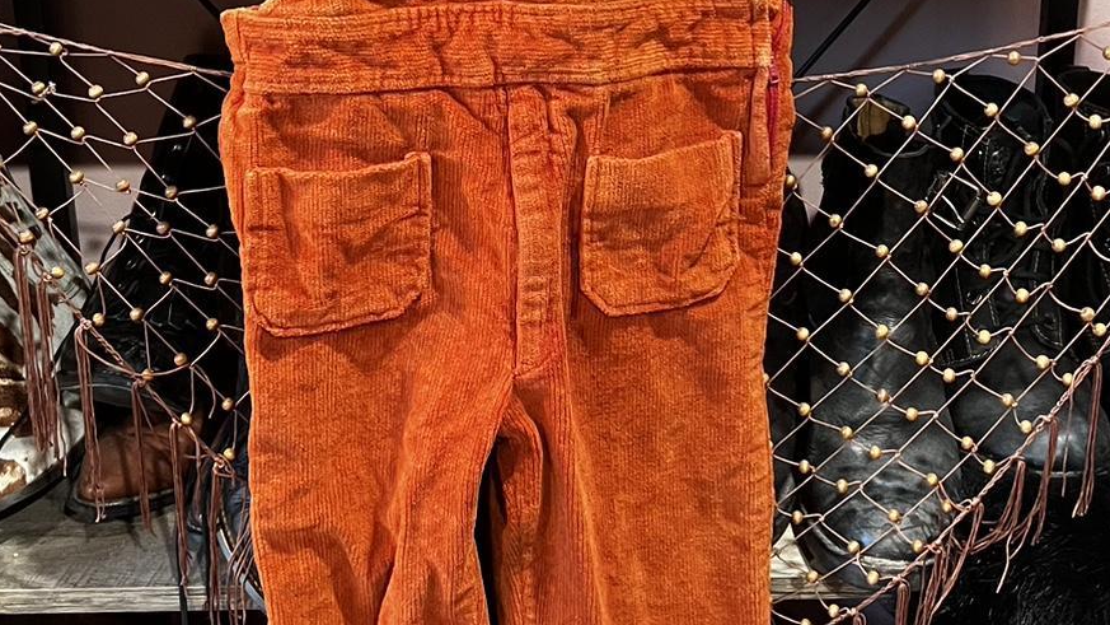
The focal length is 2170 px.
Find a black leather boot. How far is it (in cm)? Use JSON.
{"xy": [872, 360], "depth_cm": 115.6}
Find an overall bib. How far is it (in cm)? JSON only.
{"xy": [513, 326], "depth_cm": 102.9}
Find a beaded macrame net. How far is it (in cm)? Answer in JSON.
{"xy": [879, 289], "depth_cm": 115.7}
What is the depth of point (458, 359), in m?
1.035
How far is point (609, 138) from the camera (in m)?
1.007
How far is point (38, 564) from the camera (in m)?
1.163
